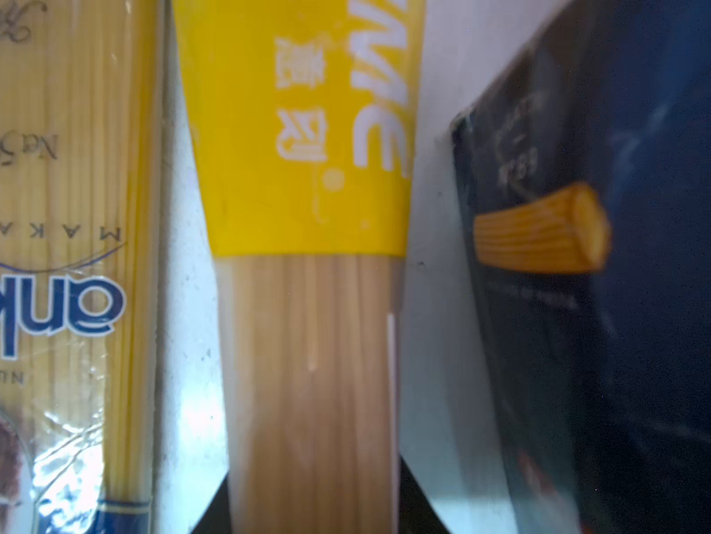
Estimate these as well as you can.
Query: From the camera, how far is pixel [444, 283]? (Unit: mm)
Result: 110 millimetres
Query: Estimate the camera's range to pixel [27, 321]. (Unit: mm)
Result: 78 millimetres
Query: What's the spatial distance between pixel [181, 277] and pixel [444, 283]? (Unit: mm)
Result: 96 millimetres
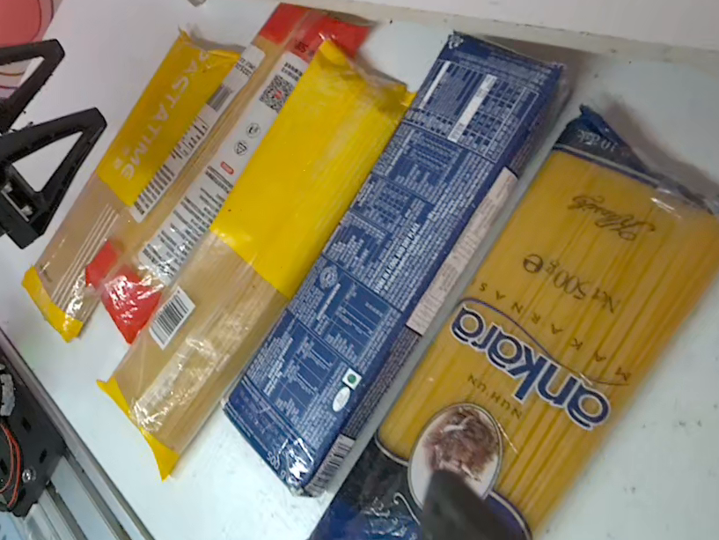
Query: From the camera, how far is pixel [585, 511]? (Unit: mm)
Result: 347 millimetres
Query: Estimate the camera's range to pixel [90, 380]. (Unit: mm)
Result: 480 millimetres
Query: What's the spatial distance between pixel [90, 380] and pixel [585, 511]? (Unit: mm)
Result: 351 millimetres
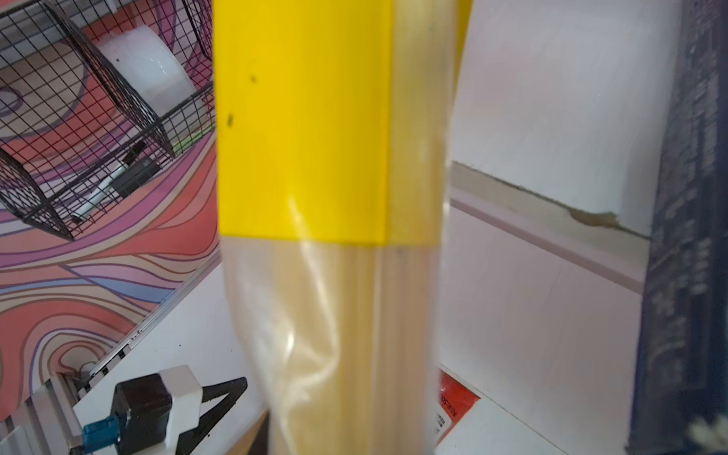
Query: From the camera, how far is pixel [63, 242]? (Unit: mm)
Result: 388 millimetres
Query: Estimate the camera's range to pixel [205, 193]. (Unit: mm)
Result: 532 millimetres
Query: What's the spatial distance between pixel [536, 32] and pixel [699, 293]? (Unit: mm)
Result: 183 millimetres
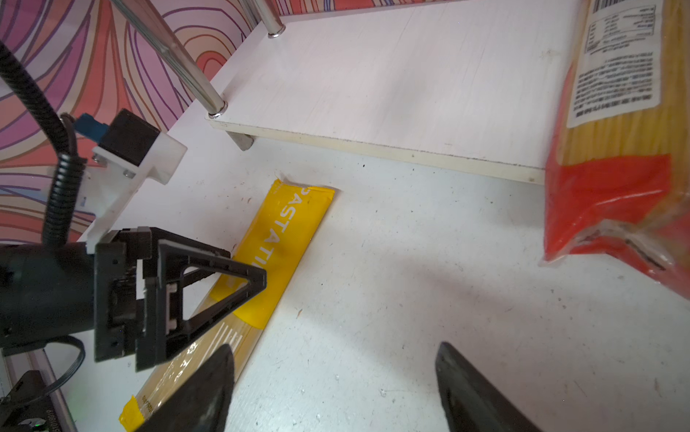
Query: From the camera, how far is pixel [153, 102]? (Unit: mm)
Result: 498 millimetres
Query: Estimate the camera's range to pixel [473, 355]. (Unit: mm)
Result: 189 millimetres
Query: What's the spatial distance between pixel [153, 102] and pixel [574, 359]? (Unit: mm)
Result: 721 millimetres
